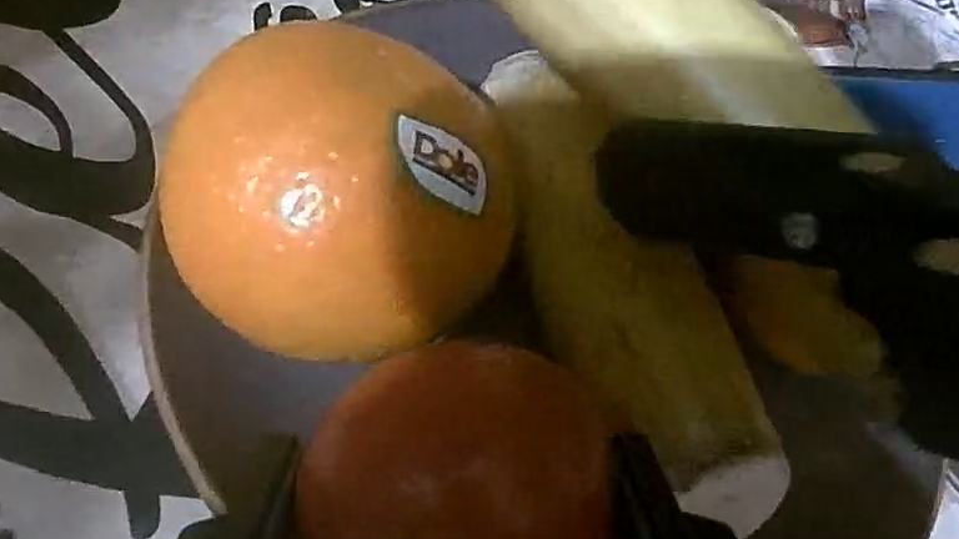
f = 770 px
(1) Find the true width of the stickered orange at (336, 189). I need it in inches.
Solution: roughly 2.4 inches
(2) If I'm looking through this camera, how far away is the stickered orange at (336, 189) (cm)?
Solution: roughly 11.6 centimeters
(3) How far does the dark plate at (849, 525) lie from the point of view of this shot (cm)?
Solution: roughly 14.8 centimeters
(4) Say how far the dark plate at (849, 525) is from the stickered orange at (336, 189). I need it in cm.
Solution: roughly 13.1 centimeters
